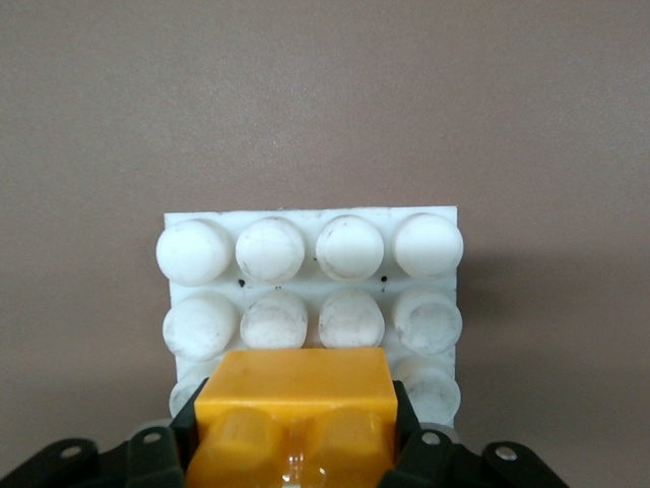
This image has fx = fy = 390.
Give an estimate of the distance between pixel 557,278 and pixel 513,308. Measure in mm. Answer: 24 mm
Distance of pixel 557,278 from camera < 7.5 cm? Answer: nope
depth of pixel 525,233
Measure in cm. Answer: 18 cm
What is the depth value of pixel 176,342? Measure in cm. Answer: 16 cm
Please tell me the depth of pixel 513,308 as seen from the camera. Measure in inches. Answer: 7 in
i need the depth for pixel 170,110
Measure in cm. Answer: 17 cm
